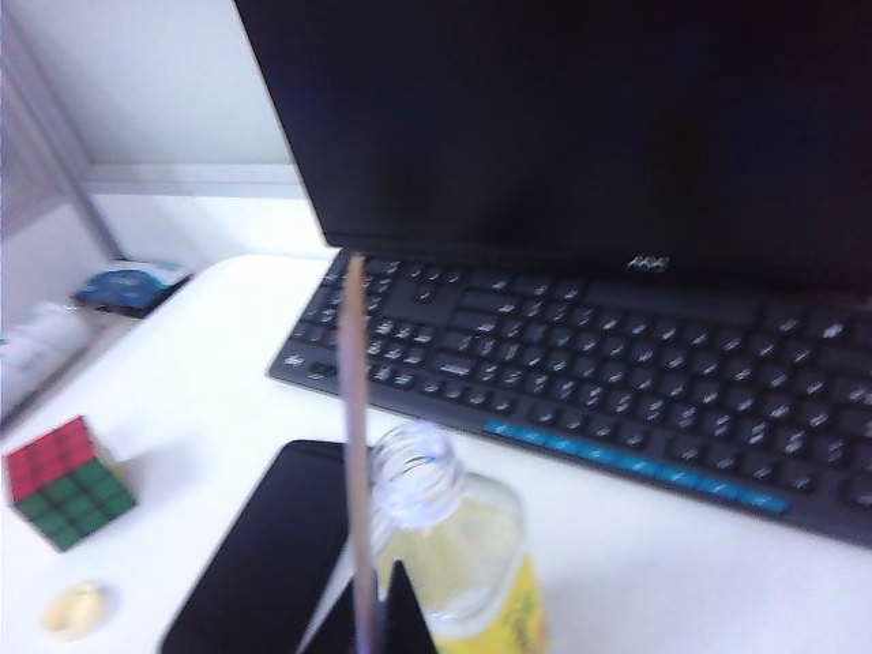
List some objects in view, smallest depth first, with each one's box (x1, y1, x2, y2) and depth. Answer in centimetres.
- clear plastic bottle: [373, 422, 546, 654], 21.8 cm
- black computer monitor: [237, 0, 872, 290], 33.4 cm
- black keyboard: [270, 252, 872, 546], 36.5 cm
- black smartphone: [161, 440, 347, 654], 36.6 cm
- small beige object: [42, 583, 105, 640], 38.3 cm
- rubik's cube: [4, 417, 135, 550], 41.4 cm
- white plastic roll: [0, 302, 91, 417], 66.8 cm

